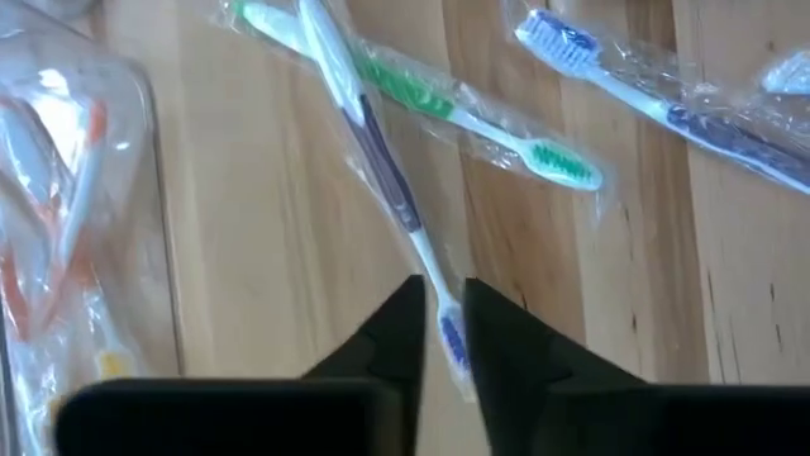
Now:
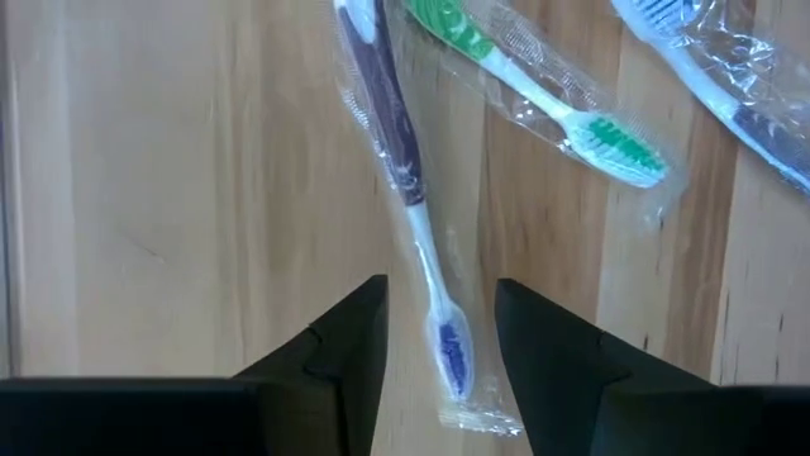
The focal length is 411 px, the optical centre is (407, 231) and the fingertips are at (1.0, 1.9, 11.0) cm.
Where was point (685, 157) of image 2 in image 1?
[636, 157]
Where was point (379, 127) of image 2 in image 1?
[380, 179]
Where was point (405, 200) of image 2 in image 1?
[407, 229]
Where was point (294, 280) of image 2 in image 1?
[342, 298]
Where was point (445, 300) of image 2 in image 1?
[447, 300]
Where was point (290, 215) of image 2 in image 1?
[332, 252]
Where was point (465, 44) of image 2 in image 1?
[433, 110]
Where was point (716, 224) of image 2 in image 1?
[681, 209]
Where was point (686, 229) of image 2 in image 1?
[652, 217]
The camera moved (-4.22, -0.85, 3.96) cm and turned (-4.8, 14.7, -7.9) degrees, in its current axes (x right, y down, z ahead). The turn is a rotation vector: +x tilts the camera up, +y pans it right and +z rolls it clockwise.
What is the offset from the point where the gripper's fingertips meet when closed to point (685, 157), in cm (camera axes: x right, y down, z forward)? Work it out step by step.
Match in image 1: (636, 157)
Lens distortion: small
Without the rotation = (636, 157) rotated by (4.8, -14.7, 7.9) degrees = (524, 153)
Disparity in x = 524 - 685 = -161 px
Pixels from centre = 524 - 407 = 117 px
Depth = (focal length · move right - pixels from centre · move ahead) / disparity = (411 · (-4.22) - 117 · 3.96) / (-161) = (-1734.42 - 463.32) / (-161) = -2197.74 / (-161) = 13.7 cm
Right of the camera = (x - centre x) · depth / focal length = (685 - 407) · 13.7 / 411 = 9.3 cm
Down from the camera = (y - centre y) · depth / focal length = (157 - 231) · 13.7 / 411 = -2.5 cm
From the fingertips = (right, down, depth) - fingertips = (9.3, -2.5, 13.7) - (1.0, 1.9, 11.0) = (8.3, -4.4, 2.7) cm
Would closing now pinch that exact spot? no
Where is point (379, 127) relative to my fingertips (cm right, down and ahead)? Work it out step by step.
Match in image 1: (380, 179)
Lens distortion: small
Without the rotation = (380, 179) rotated by (4.8, -14.7, 7.9) degrees = (279, 129)
Disparity in x = 279 - 379 = -100 px
Pixels from centre = 279 - 407 = -128 px
Depth = (focal length · move right - pixels from centre · move ahead) / disparity = (411 · (-4.22) - (-128) · 3.96) / (-100) = (-1734.42 - (-506.88)) / (-100) = -1227.54 / (-100) = 12.3 cm
Right of the camera = (x - centre x) · depth / focal length = (379 - 407) · 12.3 / 411 = -0.8 cm
Down from the camera = (y - centre y) · depth / focal length = (127 - 231) · 12.3 / 411 = -3.1 cm
From the fingertips = (right, down, depth) - fingertips = (-0.8, -3.1, 12.3) - (1.0, 1.9, 11.0) = (-1.8, -5.0, 1.3) cm
Would closing now pinch that exact spot? no
